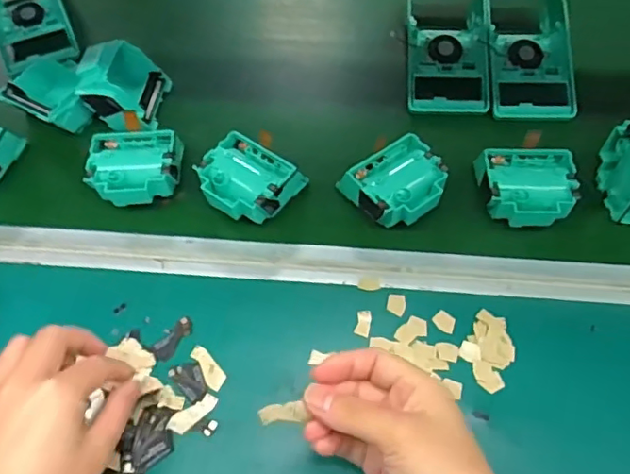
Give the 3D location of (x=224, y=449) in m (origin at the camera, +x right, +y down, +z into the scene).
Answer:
(-0.064, 0.150, 0.402)

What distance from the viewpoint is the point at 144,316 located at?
0.453 m

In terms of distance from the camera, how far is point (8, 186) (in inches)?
21.76

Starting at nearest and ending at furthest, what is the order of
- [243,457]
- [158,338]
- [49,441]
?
[49,441] < [243,457] < [158,338]

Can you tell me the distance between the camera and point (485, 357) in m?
0.427

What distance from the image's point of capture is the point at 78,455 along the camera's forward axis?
0.328 meters

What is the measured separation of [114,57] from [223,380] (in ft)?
1.091

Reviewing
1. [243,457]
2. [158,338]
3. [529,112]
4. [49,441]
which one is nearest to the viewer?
[49,441]

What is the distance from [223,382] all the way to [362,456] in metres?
0.125

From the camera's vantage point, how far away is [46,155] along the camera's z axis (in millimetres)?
560

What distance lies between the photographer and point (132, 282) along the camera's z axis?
471 millimetres

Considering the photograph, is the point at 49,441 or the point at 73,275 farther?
the point at 73,275

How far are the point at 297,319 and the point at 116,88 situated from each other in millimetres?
281

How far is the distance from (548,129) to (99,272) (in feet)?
1.564

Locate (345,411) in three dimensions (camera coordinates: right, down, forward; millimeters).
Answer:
(17, 98, 320)

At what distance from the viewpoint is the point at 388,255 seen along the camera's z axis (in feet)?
1.556

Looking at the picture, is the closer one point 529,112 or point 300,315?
point 300,315

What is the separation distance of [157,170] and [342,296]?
0.645 ft

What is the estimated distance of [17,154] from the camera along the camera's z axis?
21.73 inches

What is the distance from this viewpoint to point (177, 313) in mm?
454

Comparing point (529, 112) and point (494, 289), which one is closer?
point (494, 289)

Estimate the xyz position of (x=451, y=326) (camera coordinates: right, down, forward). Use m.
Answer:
(0.106, 0.069, 0.440)

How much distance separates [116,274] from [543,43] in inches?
18.89
